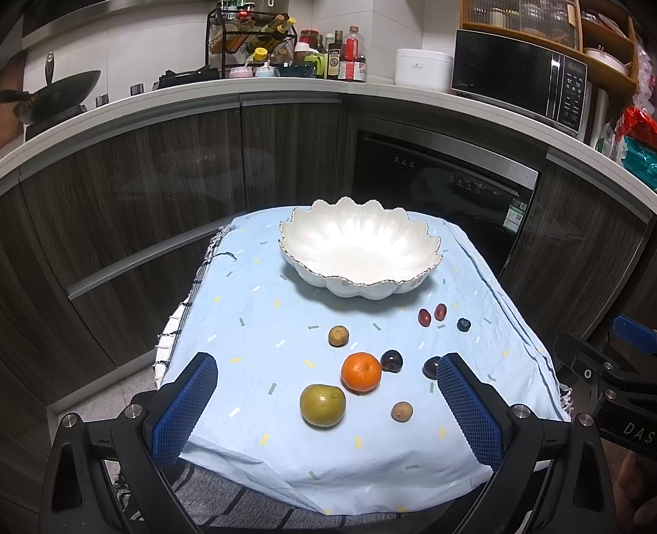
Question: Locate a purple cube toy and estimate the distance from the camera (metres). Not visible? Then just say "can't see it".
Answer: can't see it

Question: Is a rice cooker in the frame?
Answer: yes

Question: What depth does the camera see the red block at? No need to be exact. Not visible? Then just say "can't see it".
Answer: can't see it

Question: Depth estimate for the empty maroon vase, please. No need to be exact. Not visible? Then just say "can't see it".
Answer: can't see it

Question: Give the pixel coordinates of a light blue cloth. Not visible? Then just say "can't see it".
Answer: x=252, y=296

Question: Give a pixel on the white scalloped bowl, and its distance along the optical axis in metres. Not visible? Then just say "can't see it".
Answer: x=361, y=290, 0.37 m

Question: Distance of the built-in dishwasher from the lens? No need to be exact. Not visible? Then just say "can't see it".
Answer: 0.69 m

